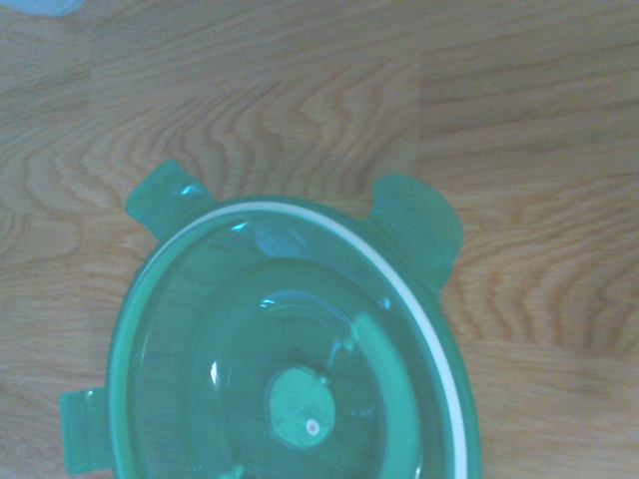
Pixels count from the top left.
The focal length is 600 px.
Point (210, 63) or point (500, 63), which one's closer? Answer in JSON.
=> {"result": "point (500, 63)"}
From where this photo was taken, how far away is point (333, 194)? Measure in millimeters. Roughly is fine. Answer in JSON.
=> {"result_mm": 236}
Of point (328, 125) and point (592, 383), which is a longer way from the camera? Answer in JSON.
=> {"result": "point (328, 125)"}
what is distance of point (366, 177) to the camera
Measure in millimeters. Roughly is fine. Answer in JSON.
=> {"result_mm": 228}
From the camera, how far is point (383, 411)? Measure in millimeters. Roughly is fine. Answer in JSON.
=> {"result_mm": 199}
